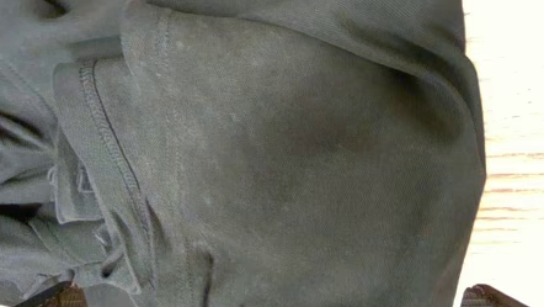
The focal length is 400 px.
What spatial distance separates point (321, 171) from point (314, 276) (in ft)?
0.17

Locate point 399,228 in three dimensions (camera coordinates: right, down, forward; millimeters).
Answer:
(57, 34, 178)

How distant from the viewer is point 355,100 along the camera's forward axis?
0.565 feet

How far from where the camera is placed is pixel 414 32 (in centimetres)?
17.0

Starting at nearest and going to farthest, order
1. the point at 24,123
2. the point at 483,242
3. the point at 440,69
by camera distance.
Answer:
the point at 440,69 → the point at 483,242 → the point at 24,123

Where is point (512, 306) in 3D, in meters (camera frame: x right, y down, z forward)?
(0.047, 0.030, 0.077)

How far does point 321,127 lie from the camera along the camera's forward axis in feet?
0.57

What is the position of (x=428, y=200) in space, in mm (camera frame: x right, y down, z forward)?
(70, 21, 177)

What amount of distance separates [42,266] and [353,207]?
0.21m

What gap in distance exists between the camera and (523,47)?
0.551 feet

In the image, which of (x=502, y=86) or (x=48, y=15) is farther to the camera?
(x=48, y=15)

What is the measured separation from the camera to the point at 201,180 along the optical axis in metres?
0.18

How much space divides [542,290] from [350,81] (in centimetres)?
14.5

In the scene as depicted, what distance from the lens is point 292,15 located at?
17.1 cm

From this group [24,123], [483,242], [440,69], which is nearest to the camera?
[440,69]

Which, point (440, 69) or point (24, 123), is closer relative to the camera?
point (440, 69)

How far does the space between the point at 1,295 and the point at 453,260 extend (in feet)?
1.02

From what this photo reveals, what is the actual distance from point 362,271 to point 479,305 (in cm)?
9.8

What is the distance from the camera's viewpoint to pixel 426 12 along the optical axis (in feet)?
0.55

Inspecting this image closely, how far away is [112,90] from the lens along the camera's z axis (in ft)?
0.62

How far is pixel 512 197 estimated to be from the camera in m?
0.19

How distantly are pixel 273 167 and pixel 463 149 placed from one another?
0.277 ft

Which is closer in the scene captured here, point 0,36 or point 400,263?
point 400,263
